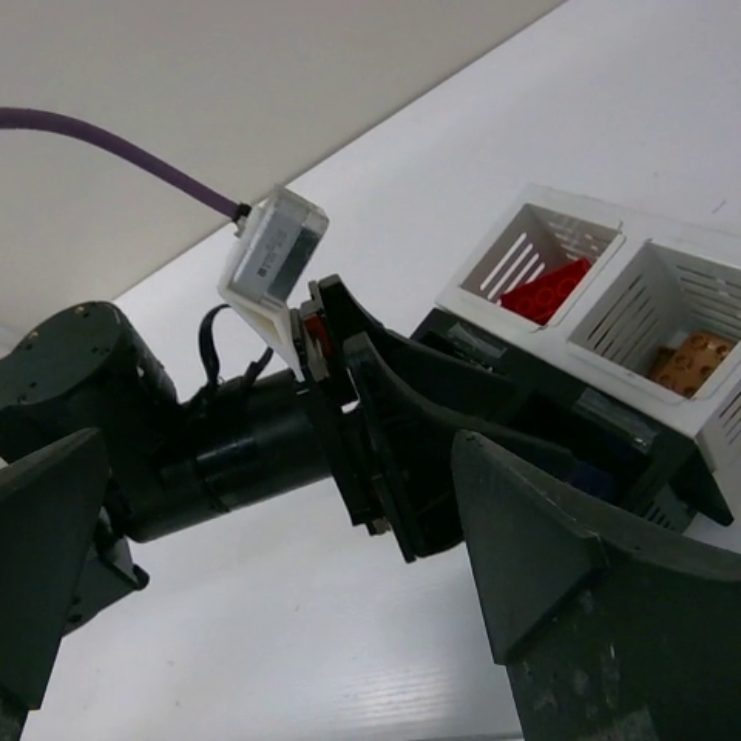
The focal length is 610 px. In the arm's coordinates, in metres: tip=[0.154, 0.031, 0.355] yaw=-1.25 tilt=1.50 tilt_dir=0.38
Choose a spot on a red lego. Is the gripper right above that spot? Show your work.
Red lego: at (536, 300)
Where the gripper would land: (644, 651)
Offset right in the picture ≈ 0.014 m (measured in the arm's xy plane; from this camera angle, the point appears left of the landing spot)
Offset up in the picture ≈ 0.211 m
Picture right, in the arm's axes = (cos(yaw), sin(yaw)) = (cos(-1.25), sin(-1.25)) = (0.315, -0.949)
Picture up, in the arm's axes = (-sin(yaw), cos(yaw)) = (0.949, 0.315)
Move = offset right * picture right + offset up * picture up = 0.014 * (0.315, -0.949) + 0.211 * (0.949, 0.315) = (0.205, 0.053) m
New position = tip + move = (0.154, 0.031) + (0.205, 0.053) = (0.359, 0.084) m
Length of the move = sqrt(0.205^2 + 0.053^2) = 0.212 m
Lined up (within 0.02 m)? 0.212 >= 0.02, so no
